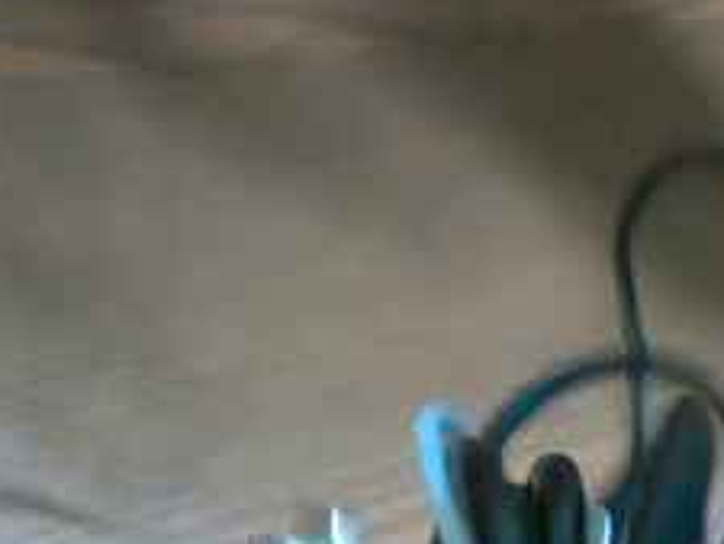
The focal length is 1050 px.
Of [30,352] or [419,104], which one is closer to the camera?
[30,352]

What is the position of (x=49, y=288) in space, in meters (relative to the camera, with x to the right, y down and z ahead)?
(-0.088, 0.005, 0.327)

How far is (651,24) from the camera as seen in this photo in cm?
45.8

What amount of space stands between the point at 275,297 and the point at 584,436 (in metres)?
0.141

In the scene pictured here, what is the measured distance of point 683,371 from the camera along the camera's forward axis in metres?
0.442

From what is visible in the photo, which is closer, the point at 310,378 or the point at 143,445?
the point at 143,445

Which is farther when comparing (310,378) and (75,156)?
(310,378)

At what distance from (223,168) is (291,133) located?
1.10 inches

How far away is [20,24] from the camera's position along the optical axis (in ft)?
1.091

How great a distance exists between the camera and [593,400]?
0.417 m

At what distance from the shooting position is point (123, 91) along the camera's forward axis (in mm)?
344

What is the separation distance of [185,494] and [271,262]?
79mm

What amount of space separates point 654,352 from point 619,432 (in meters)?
0.040

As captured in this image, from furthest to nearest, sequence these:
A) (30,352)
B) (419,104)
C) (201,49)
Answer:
(419,104) > (201,49) > (30,352)

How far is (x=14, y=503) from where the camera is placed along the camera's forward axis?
315 millimetres

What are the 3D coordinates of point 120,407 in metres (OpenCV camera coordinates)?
(-0.070, 0.041, 0.332)

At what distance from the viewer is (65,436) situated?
0.324 metres

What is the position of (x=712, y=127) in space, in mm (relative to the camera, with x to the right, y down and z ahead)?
(164, -68, 469)

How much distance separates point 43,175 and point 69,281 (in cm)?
3.2

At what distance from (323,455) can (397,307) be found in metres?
0.059

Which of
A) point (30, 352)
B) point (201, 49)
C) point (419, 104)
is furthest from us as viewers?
point (419, 104)

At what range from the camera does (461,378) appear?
389 mm

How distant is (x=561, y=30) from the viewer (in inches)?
17.01
